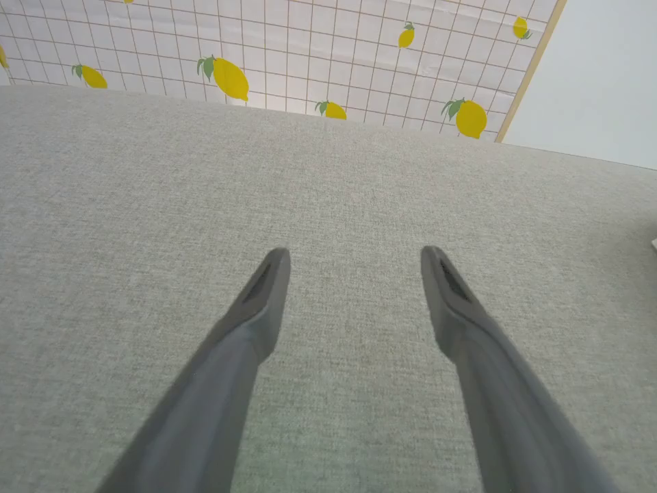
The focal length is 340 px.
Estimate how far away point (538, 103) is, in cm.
95.3
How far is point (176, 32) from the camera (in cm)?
73.0
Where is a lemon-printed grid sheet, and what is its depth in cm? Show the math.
Location: (401, 64)
Endpoints: (7, 69), (525, 69)
Apparent size = 525 − 7 = 518 px
True size ≈ 125.0 cm
Distance from the camera = focal length × true size ÷ apparent size = 340 × 125.0 ÷ 518 = 82.0 cm
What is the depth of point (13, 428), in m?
0.11
